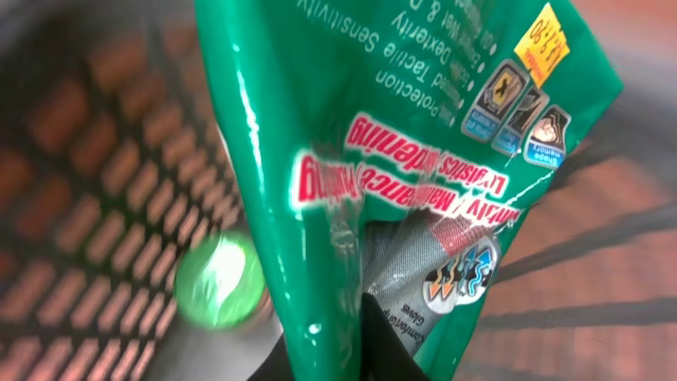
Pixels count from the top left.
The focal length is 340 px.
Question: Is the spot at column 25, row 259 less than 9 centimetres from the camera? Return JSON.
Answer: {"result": false}

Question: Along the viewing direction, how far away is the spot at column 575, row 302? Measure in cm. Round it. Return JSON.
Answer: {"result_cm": 36}

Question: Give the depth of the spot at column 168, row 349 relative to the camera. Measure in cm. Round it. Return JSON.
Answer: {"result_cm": 29}

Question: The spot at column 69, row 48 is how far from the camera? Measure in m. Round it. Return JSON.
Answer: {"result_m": 0.15}

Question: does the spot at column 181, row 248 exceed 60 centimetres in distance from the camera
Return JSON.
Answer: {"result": false}

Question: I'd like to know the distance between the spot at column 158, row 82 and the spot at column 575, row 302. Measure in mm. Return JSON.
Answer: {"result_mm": 434}

